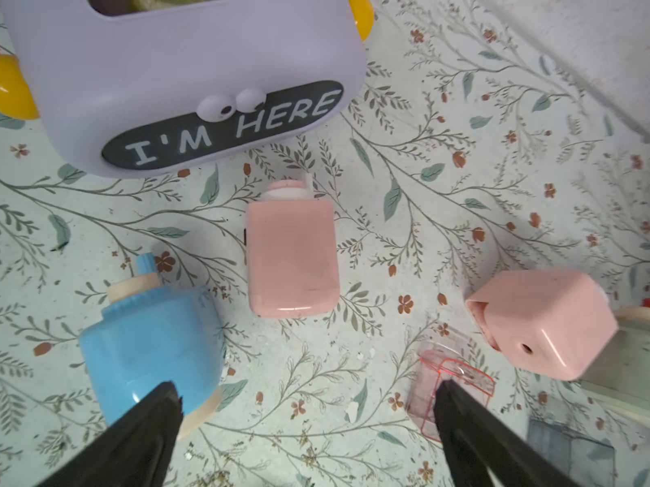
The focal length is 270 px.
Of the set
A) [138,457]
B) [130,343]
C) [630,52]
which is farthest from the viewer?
[630,52]

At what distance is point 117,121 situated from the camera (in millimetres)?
127

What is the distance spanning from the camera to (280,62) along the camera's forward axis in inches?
5.52

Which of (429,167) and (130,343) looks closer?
(130,343)

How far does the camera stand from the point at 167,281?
0.202 m

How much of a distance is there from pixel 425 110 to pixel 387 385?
0.797 feet

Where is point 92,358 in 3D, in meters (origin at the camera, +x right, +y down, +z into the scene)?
(-0.104, 0.048, 0.118)

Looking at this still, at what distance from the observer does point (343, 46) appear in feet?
0.505

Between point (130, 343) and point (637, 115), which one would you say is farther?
point (637, 115)

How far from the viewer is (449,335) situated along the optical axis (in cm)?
25.5

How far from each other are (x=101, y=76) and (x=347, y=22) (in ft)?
0.419

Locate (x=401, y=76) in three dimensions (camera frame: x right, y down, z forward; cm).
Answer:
(7.4, -15.2, 26.7)

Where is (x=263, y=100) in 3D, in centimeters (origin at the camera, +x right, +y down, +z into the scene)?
(-3.5, -7.5, 15.0)

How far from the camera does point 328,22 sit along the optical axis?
0.146 m

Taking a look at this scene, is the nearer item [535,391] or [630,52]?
[535,391]

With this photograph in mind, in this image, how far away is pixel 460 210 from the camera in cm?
26.9

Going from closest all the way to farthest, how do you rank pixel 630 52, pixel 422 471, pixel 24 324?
pixel 24 324, pixel 422 471, pixel 630 52

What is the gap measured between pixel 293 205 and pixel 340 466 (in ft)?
0.663

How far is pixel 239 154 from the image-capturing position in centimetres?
22.3

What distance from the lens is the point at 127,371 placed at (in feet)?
0.394

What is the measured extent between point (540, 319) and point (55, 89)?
29.9 cm

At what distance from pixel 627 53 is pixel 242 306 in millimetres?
504

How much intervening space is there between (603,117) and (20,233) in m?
0.569
